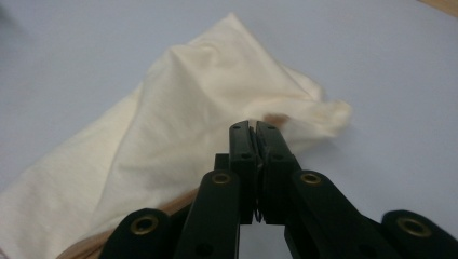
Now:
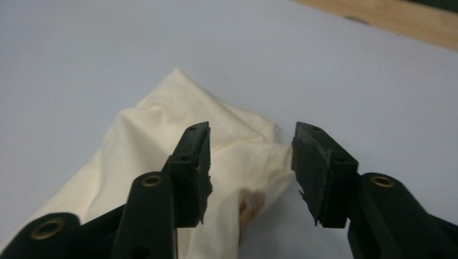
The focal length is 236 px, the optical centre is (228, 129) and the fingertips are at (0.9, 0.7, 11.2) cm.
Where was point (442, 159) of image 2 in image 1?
out of view
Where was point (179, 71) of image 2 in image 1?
[235, 17]
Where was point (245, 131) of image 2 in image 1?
[293, 88]
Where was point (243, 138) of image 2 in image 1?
[290, 95]
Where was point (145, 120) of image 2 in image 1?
[193, 59]
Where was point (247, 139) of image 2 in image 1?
[294, 97]
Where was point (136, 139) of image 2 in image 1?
[181, 77]
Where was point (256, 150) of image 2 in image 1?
[301, 107]
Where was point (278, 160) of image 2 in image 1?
[323, 119]
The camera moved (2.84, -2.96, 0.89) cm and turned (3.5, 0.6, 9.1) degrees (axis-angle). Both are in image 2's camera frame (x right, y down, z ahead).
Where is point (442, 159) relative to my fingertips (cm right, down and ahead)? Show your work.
Same point in image 1: out of view, so can't triangulate
Depth ~ 17.1 cm
Right of the camera ~ 15.7 cm
Down from the camera ~ 2.2 cm
Offset = (right, down, depth) - fingertips = (15.7, 2.2, 17.1) - (0.9, 0.7, 11.2) = (14.8, 1.5, 5.9) cm
Between the fingers? no
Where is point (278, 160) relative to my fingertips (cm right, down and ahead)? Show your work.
Same point in image 1: (323, 119)
Lens distortion: small
Corrected for the turn = (323, 119) rotated by (-3.5, -0.6, -9.1) degrees = (318, 119)
Shift in y = 119 - 160 = -41 px
Pixels from centre = 119 - 129 = -10 px
Depth = (focal length * move down - pixels from centre * move ahead) / shift = (236 * (-2.96) - (-10) * 0.89) / (-41) = (-698.56 - (-8.9)) / (-41) = -689.66 / (-41) = 16.8 cm
Right of the camera = (x - centre x) * depth / focal length = (278 - 228) * 16.8 / 236 = 3.6 cm
Down from the camera = (y - centre y) * depth / focal length = (160 - 129) * 16.8 / 236 = 2.2 cm
Offset = (right, down, depth) - fingertips = (3.6, 2.2, 16.8) - (0.9, 0.7, 11.2) = (2.7, 1.5, 5.6) cm
Between the fingers? no
